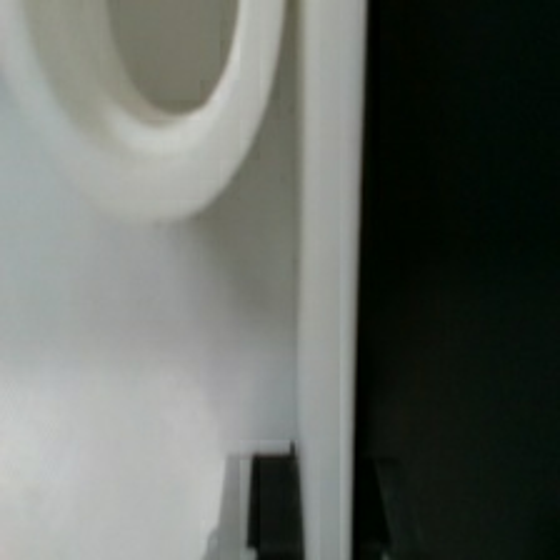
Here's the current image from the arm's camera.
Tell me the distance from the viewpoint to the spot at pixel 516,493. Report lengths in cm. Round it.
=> About 10cm
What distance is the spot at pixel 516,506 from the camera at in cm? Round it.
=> About 10cm
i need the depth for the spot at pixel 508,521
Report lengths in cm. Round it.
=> About 10cm
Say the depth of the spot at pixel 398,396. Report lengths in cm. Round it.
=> About 9cm
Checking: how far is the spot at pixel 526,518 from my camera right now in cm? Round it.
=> About 10cm
